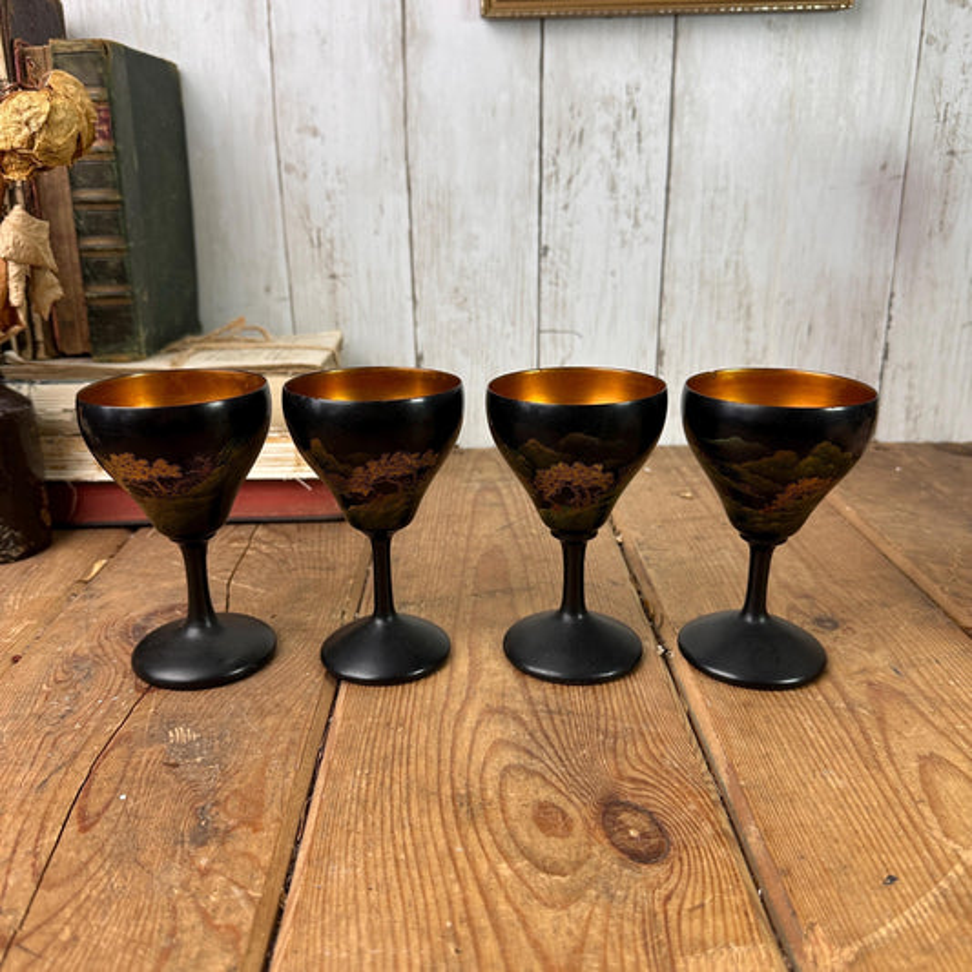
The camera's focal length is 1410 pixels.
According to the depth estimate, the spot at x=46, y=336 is 755 mm from the camera.
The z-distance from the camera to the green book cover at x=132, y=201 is 737 mm.
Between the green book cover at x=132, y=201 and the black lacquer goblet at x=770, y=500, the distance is 394 mm.
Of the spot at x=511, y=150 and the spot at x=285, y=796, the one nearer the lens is the spot at x=285, y=796.
